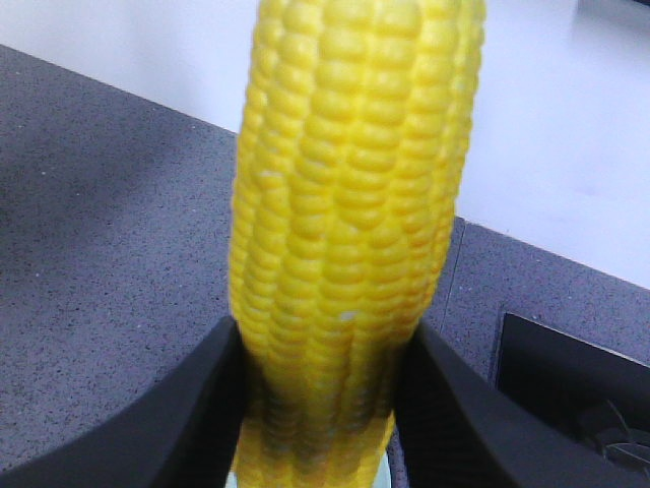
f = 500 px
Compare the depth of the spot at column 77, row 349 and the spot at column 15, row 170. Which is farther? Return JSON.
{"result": "spot at column 15, row 170"}

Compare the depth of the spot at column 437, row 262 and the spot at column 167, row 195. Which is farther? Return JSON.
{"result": "spot at column 167, row 195"}

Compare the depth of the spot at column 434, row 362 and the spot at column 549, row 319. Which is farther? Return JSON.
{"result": "spot at column 549, row 319"}

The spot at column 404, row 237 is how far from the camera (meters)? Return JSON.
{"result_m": 0.087}

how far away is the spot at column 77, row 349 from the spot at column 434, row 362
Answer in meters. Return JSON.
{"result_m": 0.373}

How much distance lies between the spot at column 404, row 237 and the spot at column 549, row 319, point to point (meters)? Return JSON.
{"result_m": 0.455}

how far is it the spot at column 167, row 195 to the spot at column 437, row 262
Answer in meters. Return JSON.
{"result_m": 0.440}

